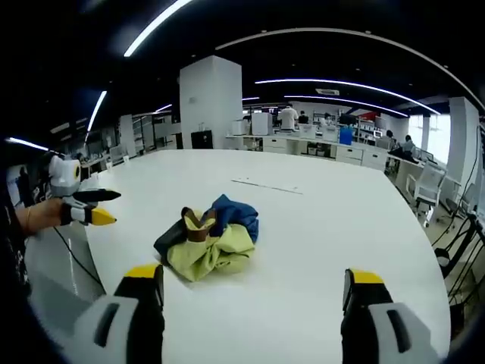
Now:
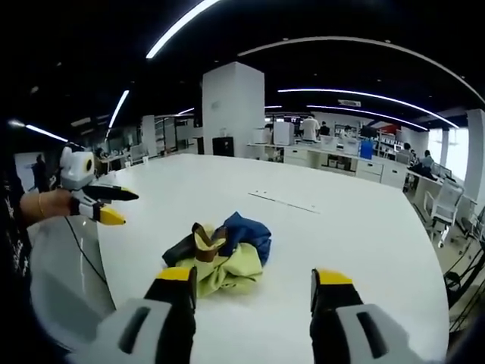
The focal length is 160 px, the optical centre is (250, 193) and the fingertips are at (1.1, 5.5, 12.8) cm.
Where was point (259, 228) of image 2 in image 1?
[246, 209]
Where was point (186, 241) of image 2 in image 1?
[176, 227]
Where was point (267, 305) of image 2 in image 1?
[263, 280]
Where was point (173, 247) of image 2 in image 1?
[164, 234]
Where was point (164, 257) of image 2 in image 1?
[156, 245]
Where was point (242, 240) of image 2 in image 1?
[231, 221]
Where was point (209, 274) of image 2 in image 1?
[202, 255]
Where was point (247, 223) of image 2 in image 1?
[234, 204]
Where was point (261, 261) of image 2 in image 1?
[251, 238]
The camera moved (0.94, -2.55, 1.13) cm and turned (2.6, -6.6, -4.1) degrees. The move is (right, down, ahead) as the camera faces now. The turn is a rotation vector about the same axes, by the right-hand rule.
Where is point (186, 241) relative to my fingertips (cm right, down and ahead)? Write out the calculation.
Same point in image 1: (176, 227)
Lens distortion: too large to triangulate
Depth ≈ 29.3 cm
Right of the camera ≈ -13.0 cm
Down from the camera ≈ 9.6 cm
Offset = (right, down, depth) − fingertips = (-13.0, 9.6, 29.3) − (1.1, 5.5, 12.8) = (-14.1, 4.1, 16.5) cm
Between the fingers? no
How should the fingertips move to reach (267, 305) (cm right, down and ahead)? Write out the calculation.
Same point in image 1: (263, 280)
Lens distortion: too large to triangulate
Depth ≈ 21.1 cm
Right of the camera ≈ 2.8 cm
Down from the camera ≈ 18.0 cm
Offset = (right, down, depth) − fingertips = (2.8, 18.0, 21.1) − (1.1, 5.5, 12.8) = (1.7, 12.5, 8.3) cm
Between the fingers? no
